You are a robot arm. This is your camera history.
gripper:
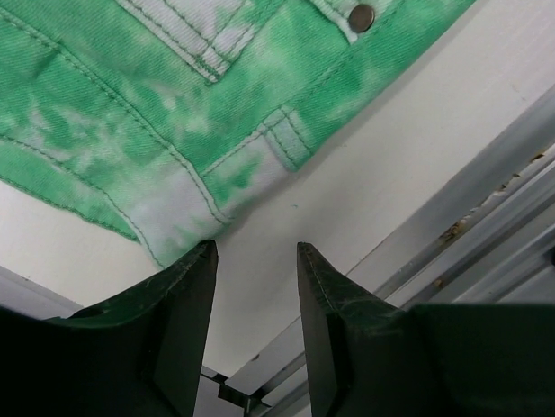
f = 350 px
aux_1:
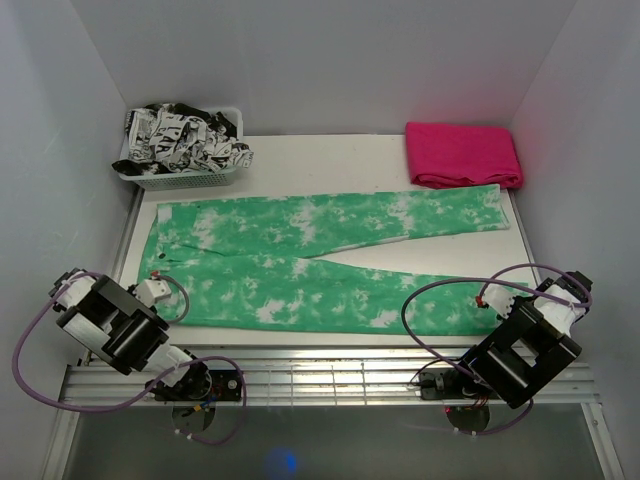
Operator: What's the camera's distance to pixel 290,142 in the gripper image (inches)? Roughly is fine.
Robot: 4 inches.
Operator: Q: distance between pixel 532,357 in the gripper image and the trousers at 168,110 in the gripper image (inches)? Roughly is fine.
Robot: 4 inches.
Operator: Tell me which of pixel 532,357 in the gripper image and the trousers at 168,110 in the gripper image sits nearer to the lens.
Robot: Pixel 532,357 in the gripper image.
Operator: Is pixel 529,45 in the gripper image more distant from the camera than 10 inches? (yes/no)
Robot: No.
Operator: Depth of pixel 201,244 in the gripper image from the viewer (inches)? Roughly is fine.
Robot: 5 inches.
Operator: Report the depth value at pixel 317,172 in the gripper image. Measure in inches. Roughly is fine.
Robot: 5 inches.
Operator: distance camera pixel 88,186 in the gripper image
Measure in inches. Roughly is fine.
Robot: 5 inches.
